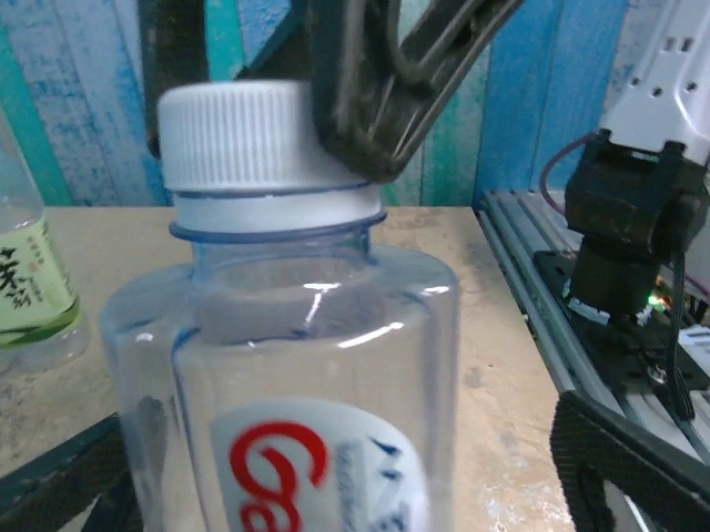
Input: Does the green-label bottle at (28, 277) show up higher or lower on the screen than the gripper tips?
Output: Higher
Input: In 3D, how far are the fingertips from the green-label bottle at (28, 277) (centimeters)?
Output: 31.1 cm
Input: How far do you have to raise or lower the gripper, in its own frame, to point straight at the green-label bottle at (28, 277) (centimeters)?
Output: Down 7.1 cm
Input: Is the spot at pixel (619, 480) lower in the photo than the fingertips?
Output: Yes
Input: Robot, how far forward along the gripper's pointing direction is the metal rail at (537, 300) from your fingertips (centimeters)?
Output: 28.6 cm
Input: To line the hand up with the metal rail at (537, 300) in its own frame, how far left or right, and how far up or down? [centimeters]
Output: Right 17.1 cm, down 14.5 cm
